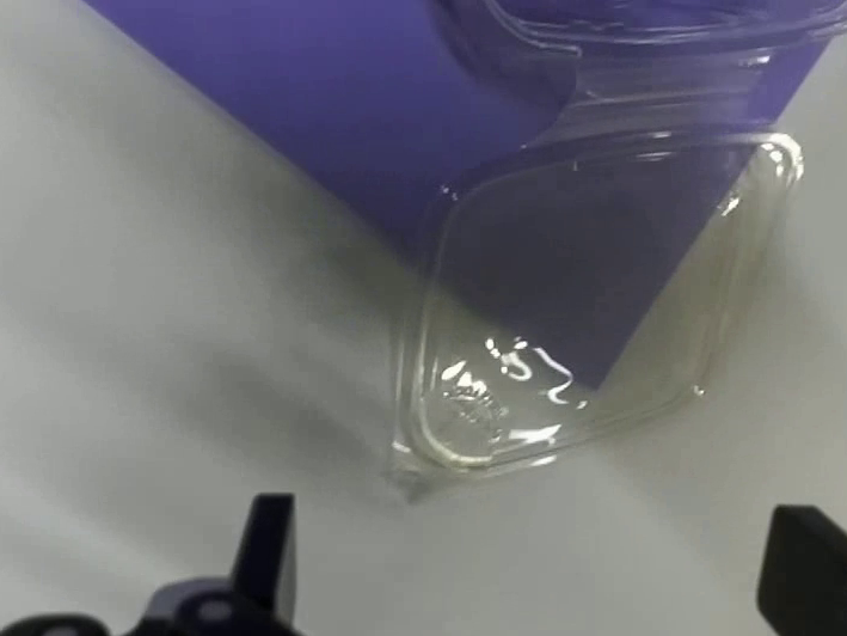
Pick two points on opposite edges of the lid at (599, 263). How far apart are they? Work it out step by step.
Physical size ~ 12.7 cm
Endpoints: (599, 141), (599, 433)
Size in pixels = 433 - 141 = 292 px
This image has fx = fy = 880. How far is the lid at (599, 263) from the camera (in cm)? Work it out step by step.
Depth = focal length * physical size / size in pixels = 880 * 12.7 / 292 = 38.3 cm
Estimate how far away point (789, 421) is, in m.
0.458
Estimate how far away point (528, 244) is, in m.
0.345
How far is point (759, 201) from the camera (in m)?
0.392
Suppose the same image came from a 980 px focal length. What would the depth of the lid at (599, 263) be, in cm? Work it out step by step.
Depth = focal length * physical size / size in pixels = 980 * 12.7 / 292 = 42.6 cm
